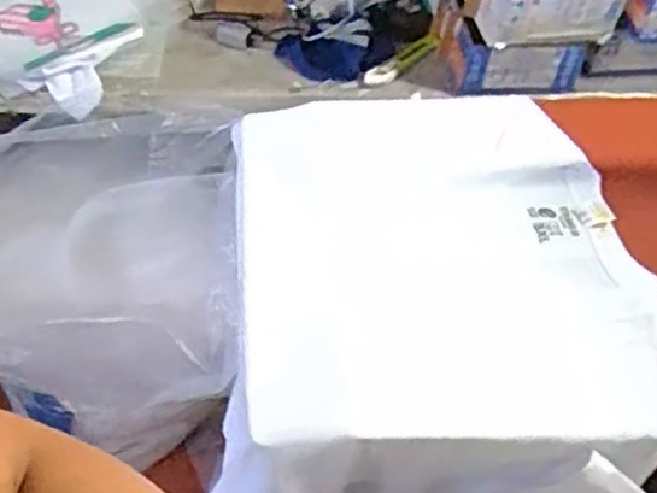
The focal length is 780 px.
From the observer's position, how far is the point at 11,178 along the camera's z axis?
43.31 inches

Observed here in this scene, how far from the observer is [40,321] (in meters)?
0.995

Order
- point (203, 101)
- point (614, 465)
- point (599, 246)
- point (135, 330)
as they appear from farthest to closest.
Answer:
point (203, 101) > point (135, 330) > point (599, 246) > point (614, 465)

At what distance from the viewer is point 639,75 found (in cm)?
119.9

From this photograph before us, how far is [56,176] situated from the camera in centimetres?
109.8

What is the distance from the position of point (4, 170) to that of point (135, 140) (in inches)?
8.03

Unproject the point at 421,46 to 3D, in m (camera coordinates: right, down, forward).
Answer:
(0.133, -0.293, 1.174)

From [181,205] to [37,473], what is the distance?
78.6 centimetres

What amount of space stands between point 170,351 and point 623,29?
752mm

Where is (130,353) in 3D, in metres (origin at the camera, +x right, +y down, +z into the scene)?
(-0.266, 0.145, 1.023)

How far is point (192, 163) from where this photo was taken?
107.9 cm

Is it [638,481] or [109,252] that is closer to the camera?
[638,481]

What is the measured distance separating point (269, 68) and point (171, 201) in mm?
246

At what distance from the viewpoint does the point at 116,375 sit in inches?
40.92

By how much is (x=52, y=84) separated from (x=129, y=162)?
15.3 cm

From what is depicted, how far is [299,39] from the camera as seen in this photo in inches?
46.25

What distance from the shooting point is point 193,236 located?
1.082 metres

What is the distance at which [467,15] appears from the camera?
1105 millimetres

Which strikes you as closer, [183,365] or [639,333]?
[639,333]

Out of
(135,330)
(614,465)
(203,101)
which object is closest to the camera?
(614,465)

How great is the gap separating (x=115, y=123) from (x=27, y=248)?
233 mm

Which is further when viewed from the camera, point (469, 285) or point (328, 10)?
point (328, 10)

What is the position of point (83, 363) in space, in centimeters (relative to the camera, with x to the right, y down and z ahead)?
(-33.4, 16.0, 102.7)
